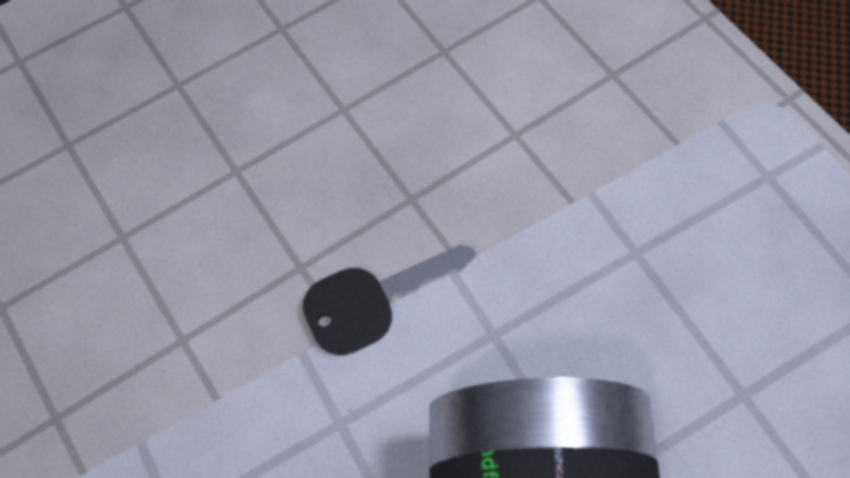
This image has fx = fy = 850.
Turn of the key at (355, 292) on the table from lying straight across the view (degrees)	26
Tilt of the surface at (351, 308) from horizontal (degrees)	0
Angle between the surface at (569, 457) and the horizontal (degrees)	6
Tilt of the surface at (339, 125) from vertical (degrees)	90
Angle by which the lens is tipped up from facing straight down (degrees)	24
